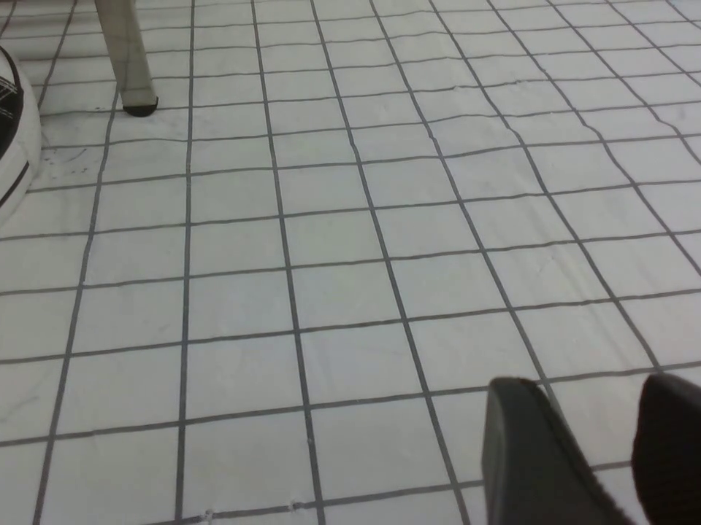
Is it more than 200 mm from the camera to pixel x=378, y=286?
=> Yes.
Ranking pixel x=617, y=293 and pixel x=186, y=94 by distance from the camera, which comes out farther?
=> Pixel x=186, y=94.
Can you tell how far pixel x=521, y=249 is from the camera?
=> Roughly 356 mm.
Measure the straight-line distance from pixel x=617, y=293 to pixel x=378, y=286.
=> Roughly 117 mm.
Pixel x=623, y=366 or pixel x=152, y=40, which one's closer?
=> Pixel x=623, y=366.
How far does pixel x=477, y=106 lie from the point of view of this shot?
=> Roughly 470 mm.
